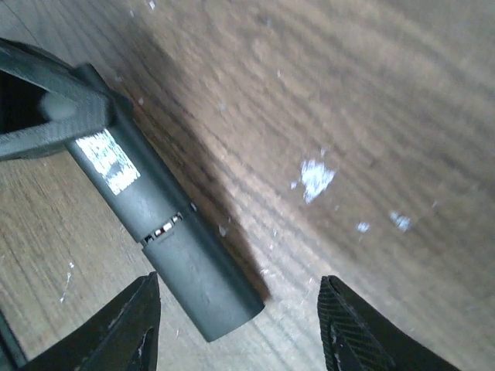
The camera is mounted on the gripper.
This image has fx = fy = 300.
How much lateral travel brings the tool tip in line with the remote @ (x=165, y=224) (centimetres)?

4.3 left

would 10cm of forward travel leave the gripper short of the remote @ (x=165, y=224)

no

